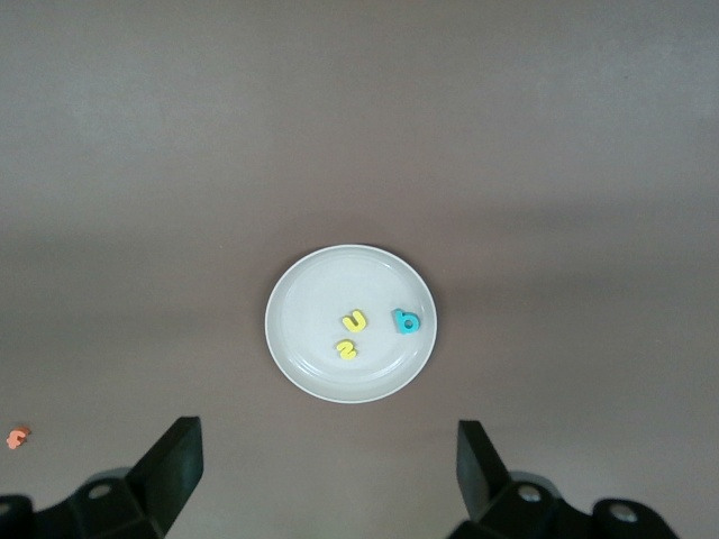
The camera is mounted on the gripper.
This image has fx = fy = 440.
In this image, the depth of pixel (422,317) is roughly 52cm.
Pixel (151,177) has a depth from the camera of 48cm.
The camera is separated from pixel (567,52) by 45cm.
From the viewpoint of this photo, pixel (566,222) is 50cm away.
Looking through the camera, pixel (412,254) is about 50cm away.
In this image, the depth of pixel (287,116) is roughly 46cm.
